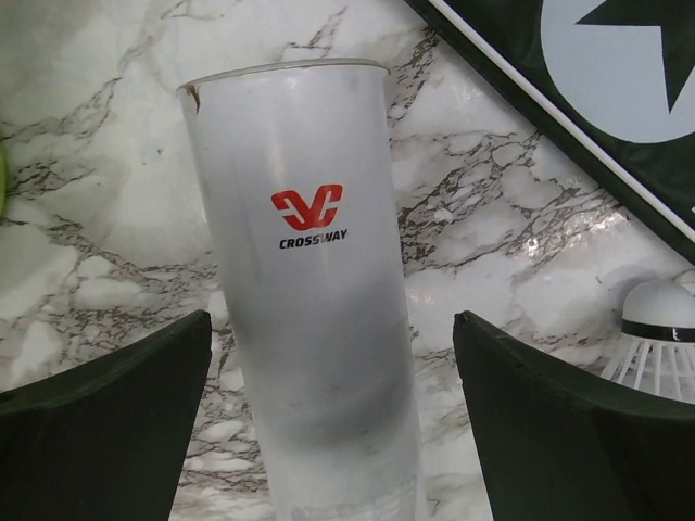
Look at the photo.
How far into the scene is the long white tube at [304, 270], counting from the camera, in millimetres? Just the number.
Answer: 126
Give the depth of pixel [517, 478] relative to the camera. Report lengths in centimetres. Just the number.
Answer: 9.3
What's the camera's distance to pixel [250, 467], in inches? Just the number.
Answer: 9.1
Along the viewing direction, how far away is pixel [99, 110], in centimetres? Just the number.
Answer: 17.8
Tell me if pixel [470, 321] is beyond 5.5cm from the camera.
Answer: yep
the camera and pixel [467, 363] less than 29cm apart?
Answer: yep
